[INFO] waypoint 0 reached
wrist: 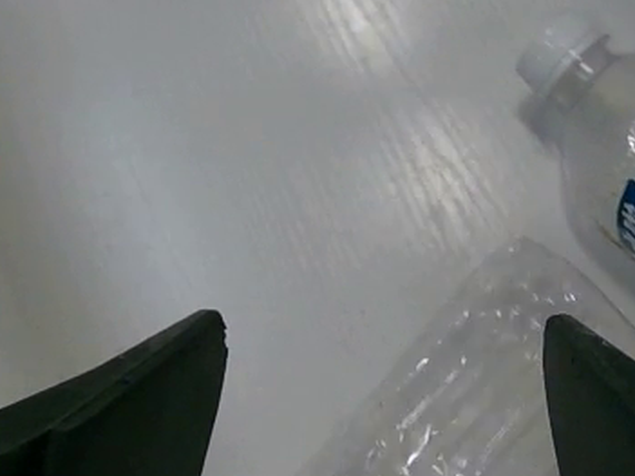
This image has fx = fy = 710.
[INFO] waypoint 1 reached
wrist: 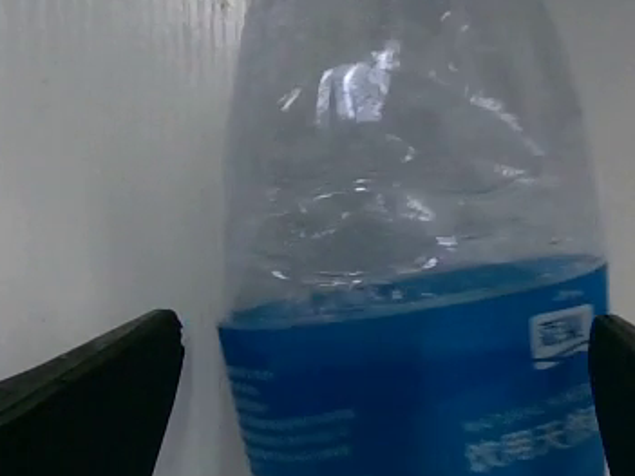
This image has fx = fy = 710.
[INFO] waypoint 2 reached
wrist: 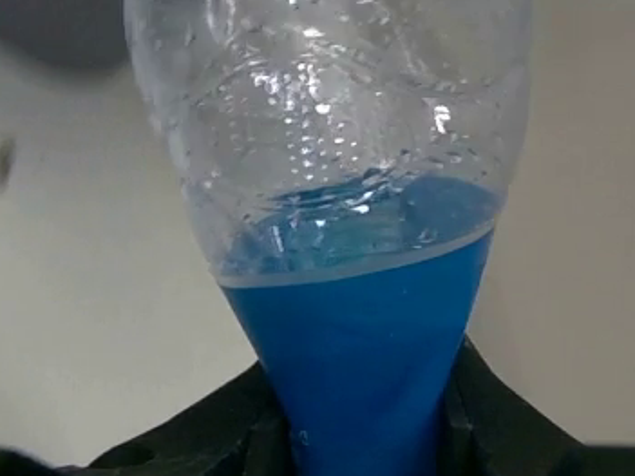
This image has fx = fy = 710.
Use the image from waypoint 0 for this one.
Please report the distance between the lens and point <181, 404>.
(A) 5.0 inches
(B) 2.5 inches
(A) 5.0 inches
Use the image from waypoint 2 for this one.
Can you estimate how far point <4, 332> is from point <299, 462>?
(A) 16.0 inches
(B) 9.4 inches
(A) 16.0 inches
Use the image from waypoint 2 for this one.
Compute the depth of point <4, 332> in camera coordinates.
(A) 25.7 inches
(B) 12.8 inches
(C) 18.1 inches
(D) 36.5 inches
(C) 18.1 inches
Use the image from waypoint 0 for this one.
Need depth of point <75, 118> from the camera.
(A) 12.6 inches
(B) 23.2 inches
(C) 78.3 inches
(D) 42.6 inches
(A) 12.6 inches
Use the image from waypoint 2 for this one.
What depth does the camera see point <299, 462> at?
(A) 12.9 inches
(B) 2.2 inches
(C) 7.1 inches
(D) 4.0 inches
(D) 4.0 inches
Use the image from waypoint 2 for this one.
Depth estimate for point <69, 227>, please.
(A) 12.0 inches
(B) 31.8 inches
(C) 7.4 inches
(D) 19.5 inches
(D) 19.5 inches
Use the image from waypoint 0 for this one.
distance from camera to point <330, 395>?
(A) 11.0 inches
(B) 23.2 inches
(A) 11.0 inches
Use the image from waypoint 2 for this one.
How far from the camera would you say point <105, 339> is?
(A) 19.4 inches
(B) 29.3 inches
(A) 19.4 inches
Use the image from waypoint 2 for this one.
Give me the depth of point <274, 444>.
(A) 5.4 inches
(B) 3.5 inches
(B) 3.5 inches
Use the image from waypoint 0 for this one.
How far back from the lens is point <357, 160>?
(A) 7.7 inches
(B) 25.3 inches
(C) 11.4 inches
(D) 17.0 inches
(C) 11.4 inches
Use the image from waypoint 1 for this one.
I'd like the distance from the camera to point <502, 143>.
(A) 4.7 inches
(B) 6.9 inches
(B) 6.9 inches
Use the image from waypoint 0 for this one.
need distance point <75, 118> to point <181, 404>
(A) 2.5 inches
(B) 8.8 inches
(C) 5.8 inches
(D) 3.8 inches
(B) 8.8 inches
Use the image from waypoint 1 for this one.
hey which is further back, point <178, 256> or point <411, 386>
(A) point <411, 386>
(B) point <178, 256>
(B) point <178, 256>
